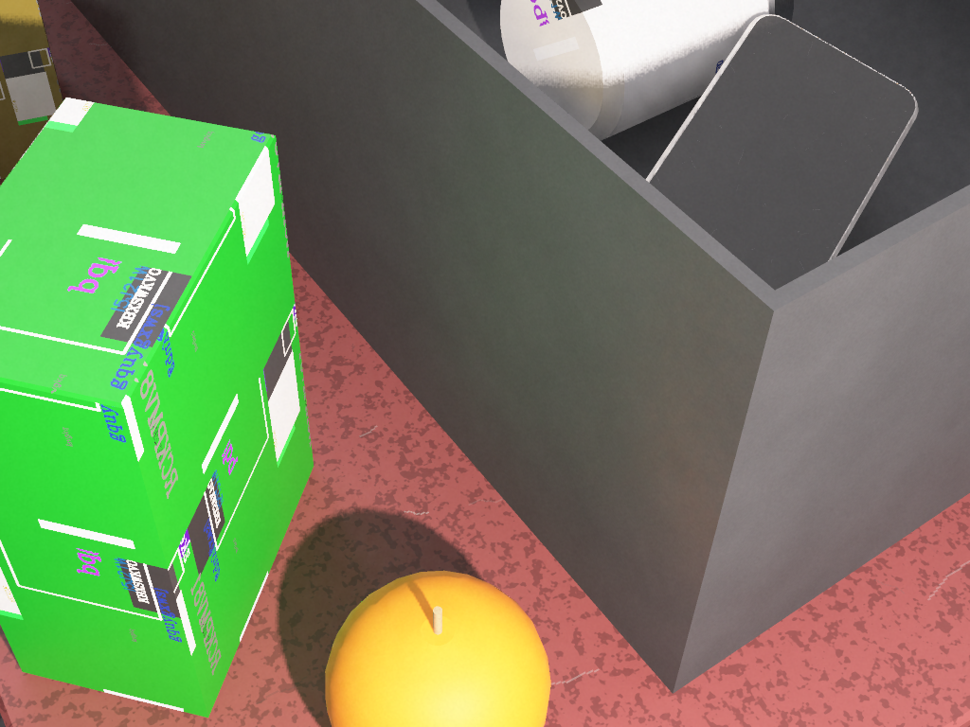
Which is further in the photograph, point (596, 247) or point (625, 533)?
point (625, 533)

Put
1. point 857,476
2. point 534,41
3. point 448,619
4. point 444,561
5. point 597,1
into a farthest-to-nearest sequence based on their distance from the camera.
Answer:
point 534,41, point 597,1, point 444,561, point 857,476, point 448,619

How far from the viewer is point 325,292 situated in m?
0.53

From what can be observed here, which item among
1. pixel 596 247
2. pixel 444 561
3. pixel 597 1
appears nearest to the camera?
pixel 596 247

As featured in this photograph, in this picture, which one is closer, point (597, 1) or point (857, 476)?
point (857, 476)

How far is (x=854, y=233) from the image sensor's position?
554mm

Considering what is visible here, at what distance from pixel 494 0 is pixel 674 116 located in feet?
0.39

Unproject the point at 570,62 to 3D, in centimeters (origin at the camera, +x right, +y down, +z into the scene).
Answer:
(3.5, -12.2, 55.1)

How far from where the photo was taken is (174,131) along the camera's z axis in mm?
362

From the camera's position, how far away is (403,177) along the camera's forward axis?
0.42 meters

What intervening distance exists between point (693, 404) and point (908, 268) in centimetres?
6.0

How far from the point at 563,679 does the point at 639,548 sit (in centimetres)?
5.5

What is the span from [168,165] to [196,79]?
0.680 ft

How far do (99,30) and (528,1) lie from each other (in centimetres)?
21.2

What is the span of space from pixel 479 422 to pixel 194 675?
0.12 metres

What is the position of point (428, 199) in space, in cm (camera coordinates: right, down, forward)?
(-1.7, -5.0, 41.2)

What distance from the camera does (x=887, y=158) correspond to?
533 millimetres

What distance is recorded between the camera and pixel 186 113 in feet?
1.90

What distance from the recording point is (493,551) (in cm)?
45.1

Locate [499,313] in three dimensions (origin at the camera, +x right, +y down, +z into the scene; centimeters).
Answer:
(0.4, -1.5, 40.5)

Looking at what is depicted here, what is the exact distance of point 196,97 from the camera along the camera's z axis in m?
0.56

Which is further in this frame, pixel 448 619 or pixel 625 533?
pixel 625 533

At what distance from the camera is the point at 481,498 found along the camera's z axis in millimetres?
465
